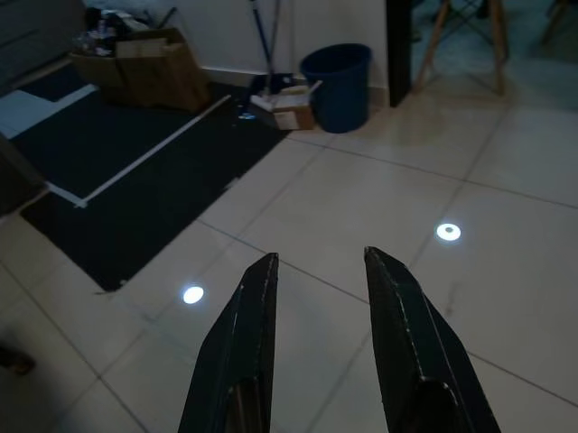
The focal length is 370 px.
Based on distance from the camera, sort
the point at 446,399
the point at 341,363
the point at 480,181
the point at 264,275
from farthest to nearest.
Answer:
1. the point at 480,181
2. the point at 341,363
3. the point at 264,275
4. the point at 446,399

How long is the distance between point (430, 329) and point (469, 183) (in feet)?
3.787

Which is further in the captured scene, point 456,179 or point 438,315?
point 456,179

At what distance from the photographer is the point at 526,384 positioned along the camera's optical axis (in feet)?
2.441

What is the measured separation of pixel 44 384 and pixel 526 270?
1.234 meters

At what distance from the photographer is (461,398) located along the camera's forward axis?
0.063 meters

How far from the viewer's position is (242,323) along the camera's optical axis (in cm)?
7.8

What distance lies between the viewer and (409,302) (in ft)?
0.265

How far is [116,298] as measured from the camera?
3.580ft

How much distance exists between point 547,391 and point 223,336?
89.4cm

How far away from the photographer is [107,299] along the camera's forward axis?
1.093 meters

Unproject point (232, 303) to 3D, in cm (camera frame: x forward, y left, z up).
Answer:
(8.9, 1.5, -2.1)

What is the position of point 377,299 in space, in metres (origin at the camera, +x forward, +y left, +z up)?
(0.092, -0.021, -0.020)

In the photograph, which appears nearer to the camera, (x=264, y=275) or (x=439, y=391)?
(x=439, y=391)

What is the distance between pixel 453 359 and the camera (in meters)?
0.070

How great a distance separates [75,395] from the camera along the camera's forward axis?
908 millimetres

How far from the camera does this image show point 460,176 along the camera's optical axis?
113.8 centimetres

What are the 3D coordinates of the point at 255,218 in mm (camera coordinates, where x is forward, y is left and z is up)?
(1197, 123, -6)

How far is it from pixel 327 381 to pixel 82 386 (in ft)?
2.016

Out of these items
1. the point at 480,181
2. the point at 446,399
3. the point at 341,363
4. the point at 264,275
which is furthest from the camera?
the point at 480,181

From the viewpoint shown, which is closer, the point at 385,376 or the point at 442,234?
the point at 385,376

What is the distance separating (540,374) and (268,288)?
34.89 inches
